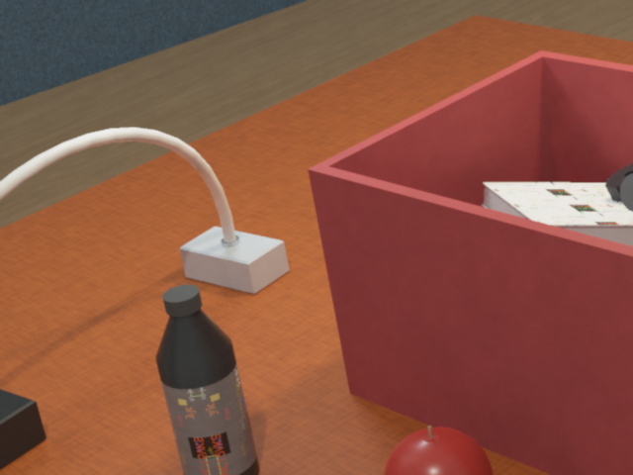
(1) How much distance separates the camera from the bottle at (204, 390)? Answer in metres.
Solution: Close to 1.32m.
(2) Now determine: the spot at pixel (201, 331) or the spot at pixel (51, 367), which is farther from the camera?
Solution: Farther: the spot at pixel (51, 367)
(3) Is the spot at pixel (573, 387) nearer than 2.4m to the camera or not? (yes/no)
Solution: Yes.
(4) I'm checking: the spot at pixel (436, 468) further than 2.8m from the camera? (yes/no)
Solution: No.
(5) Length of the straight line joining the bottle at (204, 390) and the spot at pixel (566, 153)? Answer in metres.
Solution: Best guess: 0.46m.
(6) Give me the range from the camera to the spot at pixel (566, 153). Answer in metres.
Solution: The camera is 1.57m from the spot at pixel (566, 153).
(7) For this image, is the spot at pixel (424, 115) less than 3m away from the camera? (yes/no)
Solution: Yes.
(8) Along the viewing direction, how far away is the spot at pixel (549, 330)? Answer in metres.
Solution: About 1.24m from the camera.
